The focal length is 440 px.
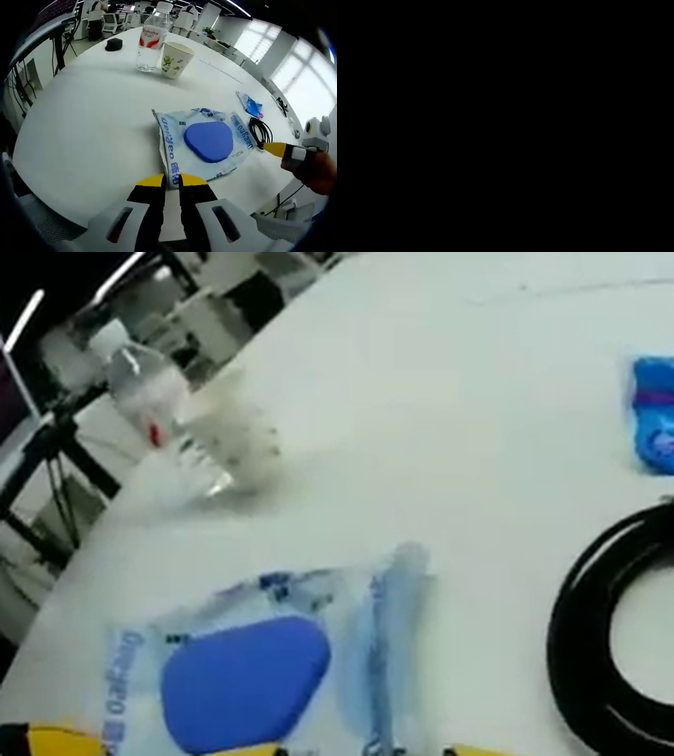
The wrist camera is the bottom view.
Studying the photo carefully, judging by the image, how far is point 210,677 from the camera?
0.209 meters

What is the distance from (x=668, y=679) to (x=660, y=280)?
0.385 metres

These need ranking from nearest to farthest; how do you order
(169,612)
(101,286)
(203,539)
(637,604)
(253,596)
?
(637,604)
(253,596)
(169,612)
(203,539)
(101,286)

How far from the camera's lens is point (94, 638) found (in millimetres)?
328

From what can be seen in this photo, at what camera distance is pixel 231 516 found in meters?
0.342

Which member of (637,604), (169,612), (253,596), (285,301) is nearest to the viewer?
(637,604)

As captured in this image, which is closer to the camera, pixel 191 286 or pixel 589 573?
pixel 589 573

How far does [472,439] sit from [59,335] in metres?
5.738

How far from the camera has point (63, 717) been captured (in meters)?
0.275

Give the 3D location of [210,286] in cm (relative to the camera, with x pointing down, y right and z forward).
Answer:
(-166.8, -96.3, 298.8)

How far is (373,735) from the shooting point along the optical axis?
14.8 centimetres

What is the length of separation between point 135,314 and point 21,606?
4303 mm

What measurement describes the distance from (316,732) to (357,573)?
0.267 ft

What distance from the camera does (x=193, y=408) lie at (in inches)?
13.40

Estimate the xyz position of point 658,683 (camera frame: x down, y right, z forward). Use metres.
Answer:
(0.061, 0.113, 0.116)

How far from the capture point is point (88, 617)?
361 millimetres

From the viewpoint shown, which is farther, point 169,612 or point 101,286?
point 101,286

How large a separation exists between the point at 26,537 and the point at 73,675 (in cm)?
125.8

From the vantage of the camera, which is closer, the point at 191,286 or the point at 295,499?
the point at 295,499

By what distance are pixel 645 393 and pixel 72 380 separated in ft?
18.800

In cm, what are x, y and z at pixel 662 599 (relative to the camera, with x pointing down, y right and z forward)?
(3.5, 12.6, 13.5)

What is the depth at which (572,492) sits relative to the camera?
0.196 meters

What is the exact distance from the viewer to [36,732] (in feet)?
0.577
